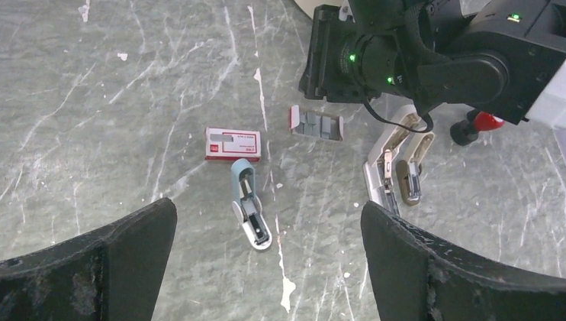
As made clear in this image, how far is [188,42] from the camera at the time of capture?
18.04 inches

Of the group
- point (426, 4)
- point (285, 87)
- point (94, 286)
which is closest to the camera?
point (94, 286)

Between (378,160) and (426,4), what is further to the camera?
(378,160)

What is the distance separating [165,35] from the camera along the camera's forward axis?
1.477 feet

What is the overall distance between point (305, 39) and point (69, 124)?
35.5 cm

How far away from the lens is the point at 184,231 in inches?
14.65

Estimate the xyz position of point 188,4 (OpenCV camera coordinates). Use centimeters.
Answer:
(-13.8, -22.5, 47.9)

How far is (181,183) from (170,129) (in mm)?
71

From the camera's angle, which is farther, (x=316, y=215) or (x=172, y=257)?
(x=316, y=215)

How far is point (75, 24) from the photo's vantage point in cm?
41.5

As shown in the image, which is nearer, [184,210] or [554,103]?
[554,103]

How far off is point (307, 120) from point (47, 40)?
0.34m

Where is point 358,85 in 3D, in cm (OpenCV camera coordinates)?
(7.6, -7.5, 33.3)

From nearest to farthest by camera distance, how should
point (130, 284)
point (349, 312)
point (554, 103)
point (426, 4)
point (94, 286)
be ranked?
1. point (94, 286)
2. point (130, 284)
3. point (554, 103)
4. point (426, 4)
5. point (349, 312)

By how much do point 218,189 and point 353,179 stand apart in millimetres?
191

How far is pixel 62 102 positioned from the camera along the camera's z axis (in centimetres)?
37.7

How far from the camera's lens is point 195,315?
0.35 metres

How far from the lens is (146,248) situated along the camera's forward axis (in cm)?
11.6

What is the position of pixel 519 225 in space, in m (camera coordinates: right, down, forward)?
(0.390, 0.108, 0.539)

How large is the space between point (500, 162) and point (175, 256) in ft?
1.82

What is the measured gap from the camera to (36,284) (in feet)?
0.21

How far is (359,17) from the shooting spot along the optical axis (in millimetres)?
263

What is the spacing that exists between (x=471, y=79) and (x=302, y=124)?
0.27 metres
